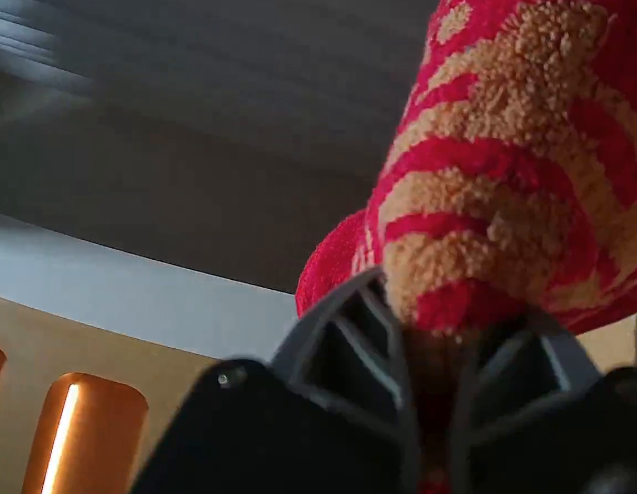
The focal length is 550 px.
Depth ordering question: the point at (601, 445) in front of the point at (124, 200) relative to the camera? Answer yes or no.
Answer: yes
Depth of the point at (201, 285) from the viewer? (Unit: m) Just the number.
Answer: 1.54
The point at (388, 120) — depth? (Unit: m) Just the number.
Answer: 1.68
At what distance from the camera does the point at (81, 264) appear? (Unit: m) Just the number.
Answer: 1.51
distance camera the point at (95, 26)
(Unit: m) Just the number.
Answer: 1.67
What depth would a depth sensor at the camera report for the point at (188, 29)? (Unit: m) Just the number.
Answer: 1.52
